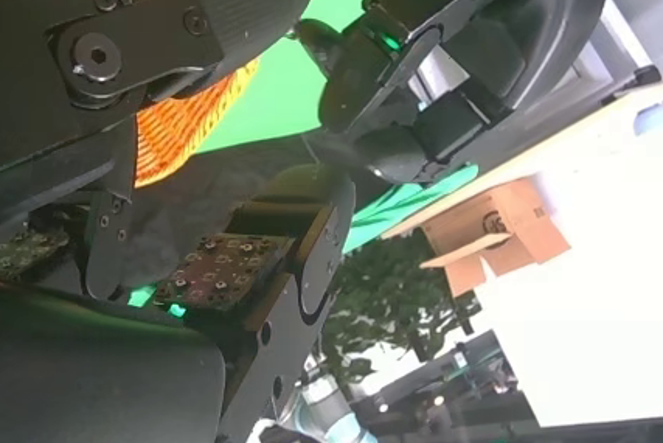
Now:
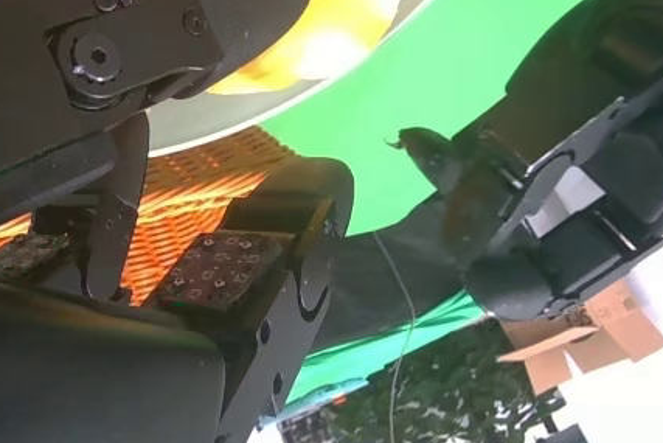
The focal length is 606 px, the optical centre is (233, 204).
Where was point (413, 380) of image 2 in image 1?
[345, 290]
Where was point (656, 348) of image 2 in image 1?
[559, 252]
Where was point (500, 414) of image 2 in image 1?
[424, 319]
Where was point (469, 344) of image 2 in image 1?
[397, 256]
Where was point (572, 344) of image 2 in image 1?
[487, 250]
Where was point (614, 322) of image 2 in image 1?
[525, 229]
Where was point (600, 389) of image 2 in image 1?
[513, 297]
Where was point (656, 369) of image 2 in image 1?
[558, 271]
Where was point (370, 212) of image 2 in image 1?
[297, 113]
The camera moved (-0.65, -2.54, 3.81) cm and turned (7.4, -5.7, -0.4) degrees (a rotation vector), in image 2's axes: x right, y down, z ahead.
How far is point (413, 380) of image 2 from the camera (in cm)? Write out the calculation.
Match in image 1: (345, 290)
Lens distortion: small
Without the rotation = (345, 290) rotated by (-7.4, 5.7, 0.4) degrees = (412, 376)
Shift in y = 376 - 380 = -4 px, too small to triangulate
Estimated depth ≈ 445.5 cm
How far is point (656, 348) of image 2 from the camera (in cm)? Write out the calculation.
Match in image 1: (559, 252)
Lens distortion: small
Without the rotation = (559, 252) rotated by (-7.4, 5.7, 0.4) degrees = (648, 340)
Shift in x = 648 - 656 = -8 px, too small to triangulate
Estimated depth ≈ 199.6 cm
